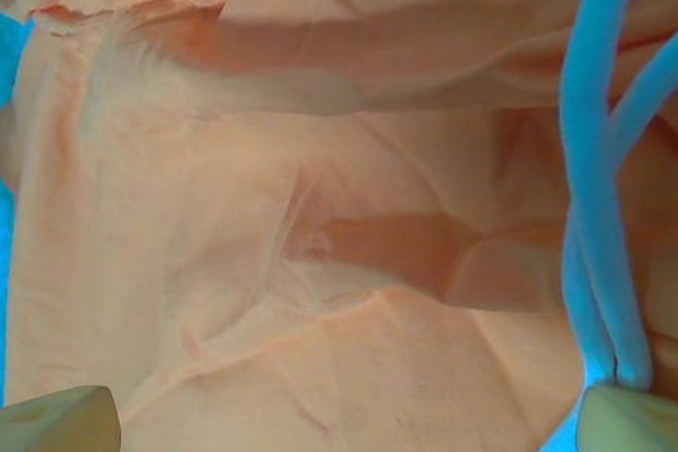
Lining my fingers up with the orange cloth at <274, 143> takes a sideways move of 2cm left.
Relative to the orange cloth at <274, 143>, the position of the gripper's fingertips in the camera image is lower.
